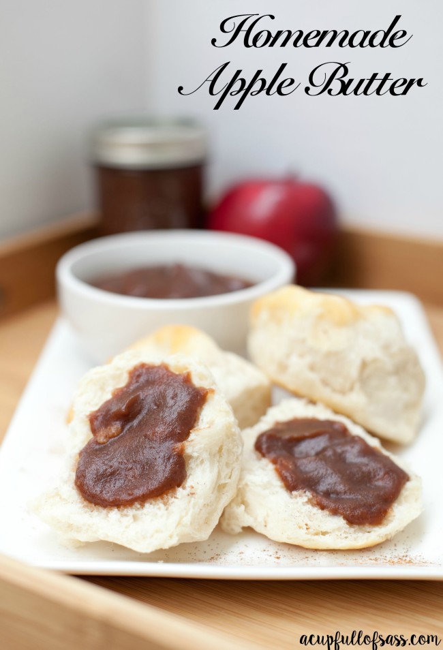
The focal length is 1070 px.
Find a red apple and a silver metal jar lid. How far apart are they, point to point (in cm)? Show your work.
Red apple: at (283, 220), depth ≈ 59.0 cm
Silver metal jar lid: at (148, 143), depth ≈ 57.5 cm
Difference across the image ≈ 8.4 cm
Depth difference = 59.0 - 57.5 = 1.5 cm
Total distance = sqrt(difference across the image^2 + depth difference^2) = sqrt(8.4^2 + 1.5^2) = 8.5 cm
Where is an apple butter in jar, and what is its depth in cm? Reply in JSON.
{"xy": [149, 174], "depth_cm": 58.1}
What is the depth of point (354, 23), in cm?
52.5
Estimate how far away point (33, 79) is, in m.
0.583
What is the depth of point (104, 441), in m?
0.404
